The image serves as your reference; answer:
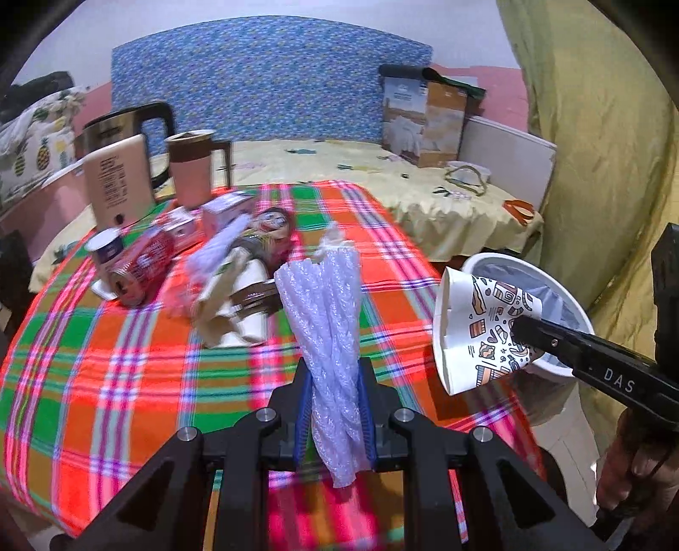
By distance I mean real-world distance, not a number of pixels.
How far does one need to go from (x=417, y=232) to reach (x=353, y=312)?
67.9 centimetres

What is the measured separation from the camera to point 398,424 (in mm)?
69

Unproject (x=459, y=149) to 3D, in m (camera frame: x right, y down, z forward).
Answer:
(0.731, -0.882, 1.248)

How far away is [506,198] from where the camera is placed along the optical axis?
92.2 centimetres

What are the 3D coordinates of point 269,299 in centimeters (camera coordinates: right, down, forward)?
(-5.8, 0.2, 22.0)

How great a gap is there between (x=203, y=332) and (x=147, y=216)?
348 millimetres

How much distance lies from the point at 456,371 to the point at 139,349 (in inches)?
9.82

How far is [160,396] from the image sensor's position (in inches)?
5.92

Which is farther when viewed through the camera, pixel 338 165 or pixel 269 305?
pixel 338 165

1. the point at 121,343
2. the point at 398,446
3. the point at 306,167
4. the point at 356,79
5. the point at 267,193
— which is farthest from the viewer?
the point at 356,79

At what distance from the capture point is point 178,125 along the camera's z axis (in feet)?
3.279

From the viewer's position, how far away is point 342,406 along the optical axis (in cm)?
9.8

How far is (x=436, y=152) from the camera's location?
1.174 m

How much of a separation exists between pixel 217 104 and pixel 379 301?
4.796ft

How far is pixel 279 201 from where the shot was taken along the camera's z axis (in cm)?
42.1

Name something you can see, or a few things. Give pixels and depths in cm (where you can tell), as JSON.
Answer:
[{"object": "white foam net sleeve", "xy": [327, 322]}, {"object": "dented red can", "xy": [140, 267], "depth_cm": 20.2}]

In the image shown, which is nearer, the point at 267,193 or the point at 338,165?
the point at 267,193

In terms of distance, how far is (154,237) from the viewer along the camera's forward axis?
0.752 ft
